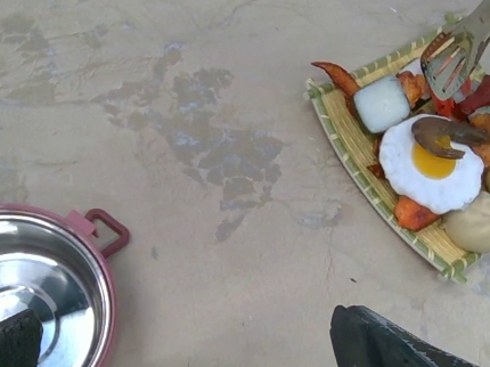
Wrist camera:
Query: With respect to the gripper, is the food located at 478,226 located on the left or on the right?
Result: Right
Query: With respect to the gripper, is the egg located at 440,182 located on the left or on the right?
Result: Right
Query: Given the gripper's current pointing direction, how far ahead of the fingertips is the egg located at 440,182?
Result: Approx. 22.5 cm
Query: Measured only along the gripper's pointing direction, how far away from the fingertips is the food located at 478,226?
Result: Approx. 19.7 cm
